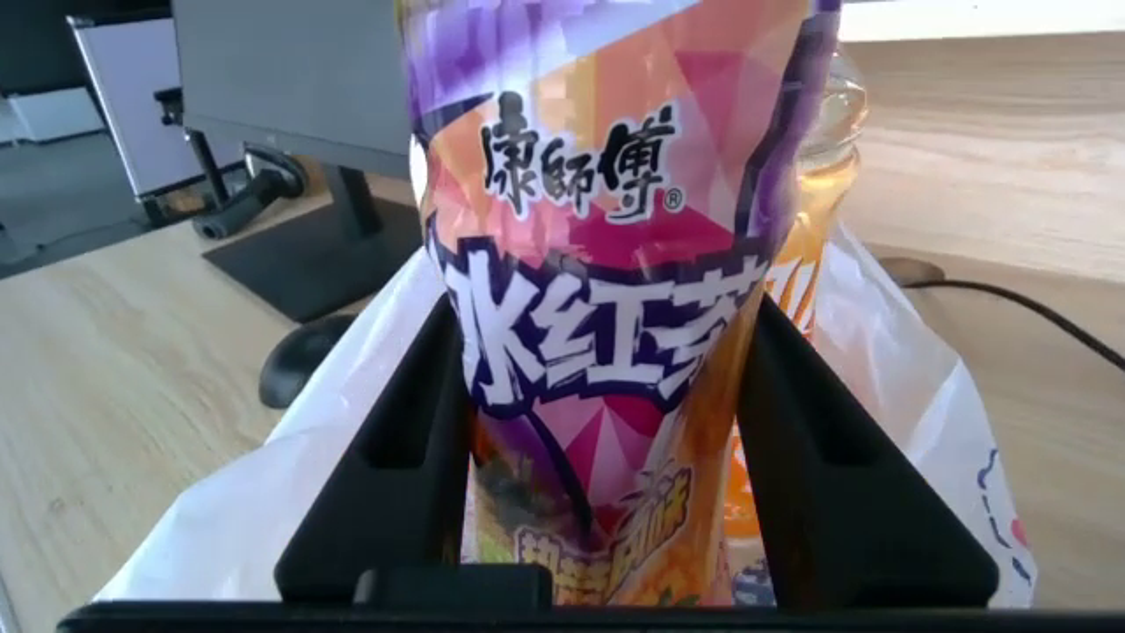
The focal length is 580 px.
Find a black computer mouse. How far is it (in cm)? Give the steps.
Position in the image: (294, 359)
Opposite edges: (262, 403), (326, 317)
Apparent size = √((326 − 262)² + (403 − 317)²) = 107 px
Real size ≈ 6.6 cm
Depth = focal length × real size / apparent size = 580 × 6.6 / 107 = 35.8 cm
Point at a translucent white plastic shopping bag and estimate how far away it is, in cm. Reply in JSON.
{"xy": [208, 552], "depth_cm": 18.6}
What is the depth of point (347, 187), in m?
0.521
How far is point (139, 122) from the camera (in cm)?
90.1
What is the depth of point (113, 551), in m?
0.275
